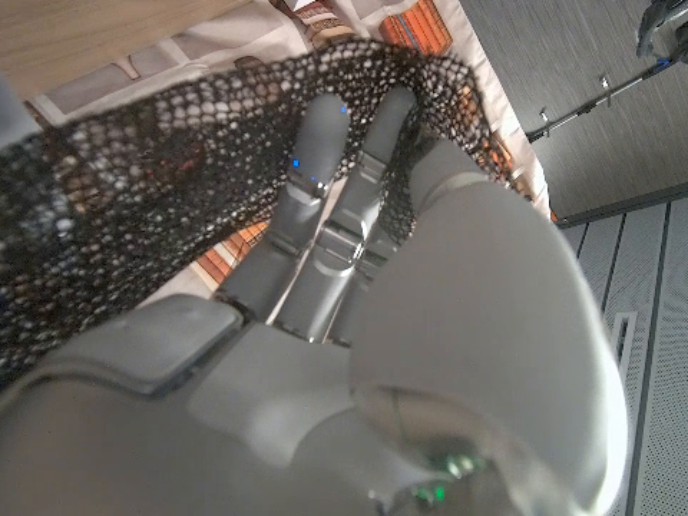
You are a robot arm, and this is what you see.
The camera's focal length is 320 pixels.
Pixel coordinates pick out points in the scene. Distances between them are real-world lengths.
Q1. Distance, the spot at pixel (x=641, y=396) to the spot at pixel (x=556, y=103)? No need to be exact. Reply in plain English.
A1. It comes to 4 ft.

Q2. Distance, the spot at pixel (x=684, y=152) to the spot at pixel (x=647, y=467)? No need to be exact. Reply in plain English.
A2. It comes to 4 ft.

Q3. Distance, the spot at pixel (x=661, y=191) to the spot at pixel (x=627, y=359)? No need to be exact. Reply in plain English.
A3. It comes to 3 ft.

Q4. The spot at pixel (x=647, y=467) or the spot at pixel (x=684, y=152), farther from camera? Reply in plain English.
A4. The spot at pixel (x=684, y=152) is more distant.

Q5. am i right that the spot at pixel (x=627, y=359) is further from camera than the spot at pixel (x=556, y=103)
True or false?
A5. false

